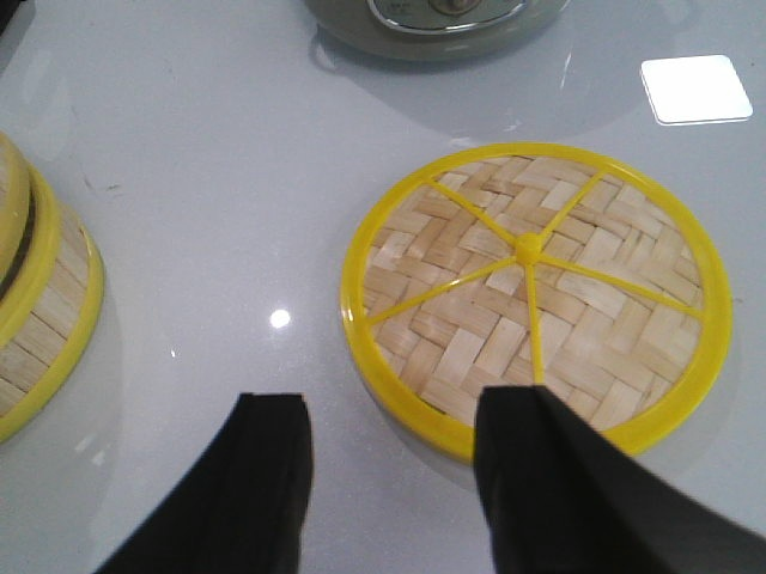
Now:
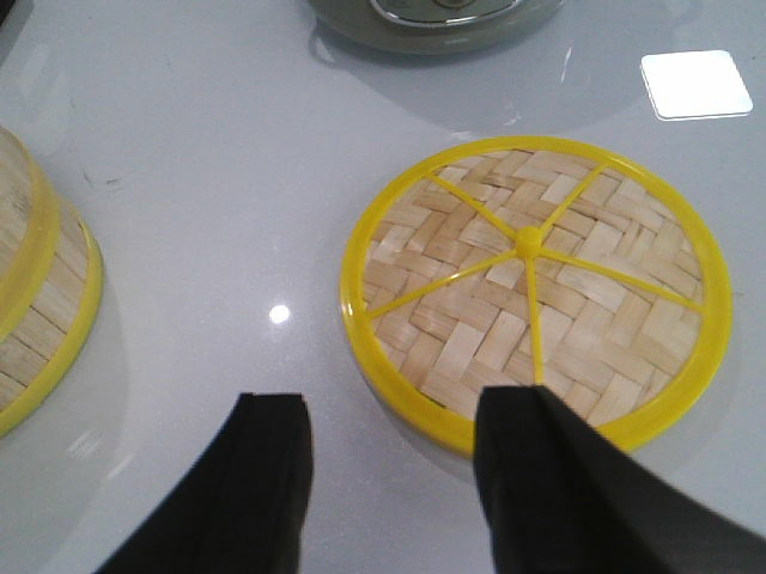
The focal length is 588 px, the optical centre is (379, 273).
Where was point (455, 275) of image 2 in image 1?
[455, 281]
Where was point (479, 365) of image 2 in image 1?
[479, 371]
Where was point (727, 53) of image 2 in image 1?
[727, 58]
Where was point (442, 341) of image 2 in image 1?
[442, 347]
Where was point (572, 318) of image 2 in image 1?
[572, 325]
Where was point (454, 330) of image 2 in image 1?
[454, 336]
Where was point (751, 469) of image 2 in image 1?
[751, 476]
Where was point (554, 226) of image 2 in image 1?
[554, 233]
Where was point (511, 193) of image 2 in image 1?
[511, 199]
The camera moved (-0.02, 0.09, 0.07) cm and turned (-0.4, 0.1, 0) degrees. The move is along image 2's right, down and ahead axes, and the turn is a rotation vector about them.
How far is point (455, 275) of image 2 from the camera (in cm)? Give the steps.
In image 1: (455, 281)
Lens distortion: small
With the camera's turn undone = (455, 281) rotated by (0.4, -0.1, 0) degrees = (454, 277)
Parallax in y = 277 − 275 = 2 px, too small to triangulate
Depth ≈ 33.2 cm
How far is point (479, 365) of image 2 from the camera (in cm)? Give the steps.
In image 1: (479, 371)
Lens distortion: small
With the camera's turn undone = (479, 371) rotated by (0.4, -0.1, 0) degrees = (478, 367)
Parallax in y = 367 − 365 = 2 px, too small to triangulate
Depth ≈ 30.3 cm
